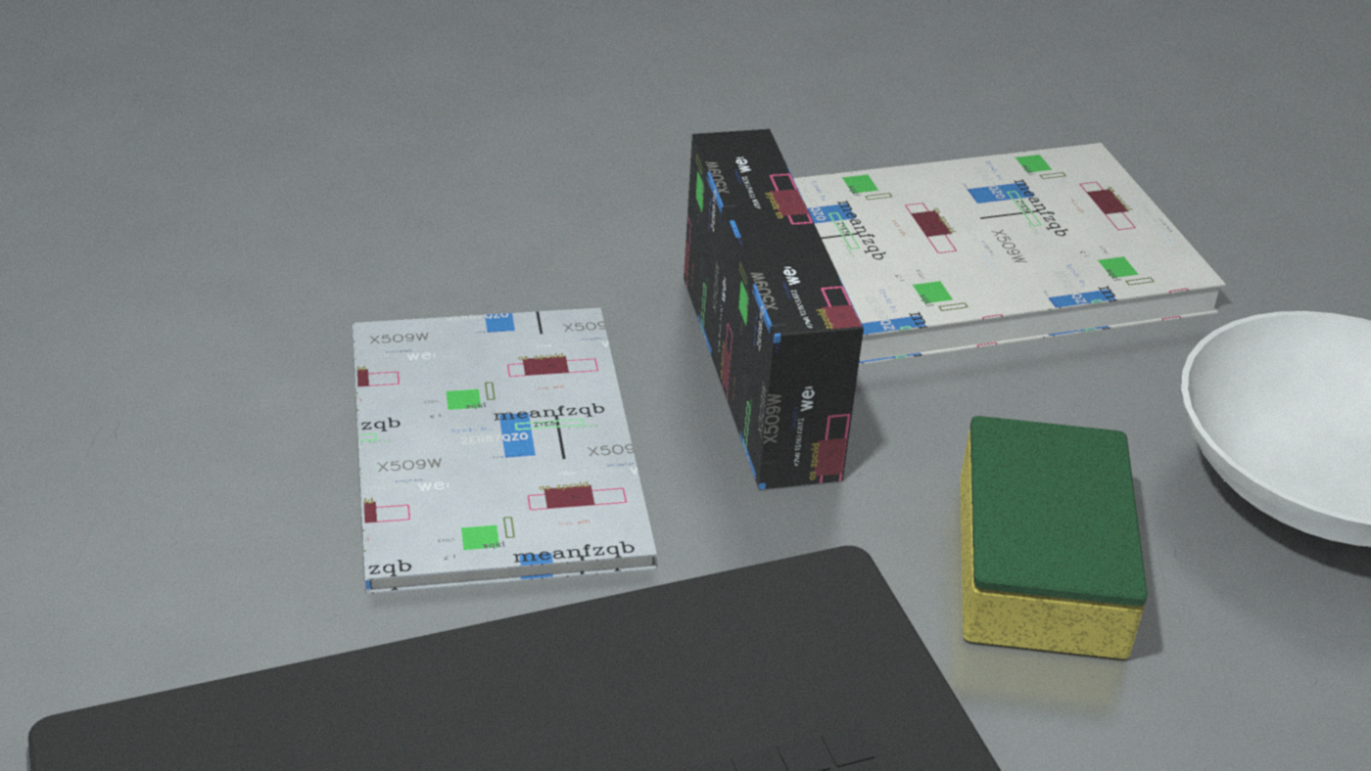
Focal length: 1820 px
Q: Is the separation between the book at pixel (x=1003, y=250) and the camera under 50 in? Yes or no?
A: yes
Q: The sponge at pixel (x=1050, y=538) — depth? Roughly is fine.
A: about 31 in
Q: Work out how far the box at pixel (x=771, y=309) is from the camera's viewpoint. Roughly is fine.
A: about 32 in
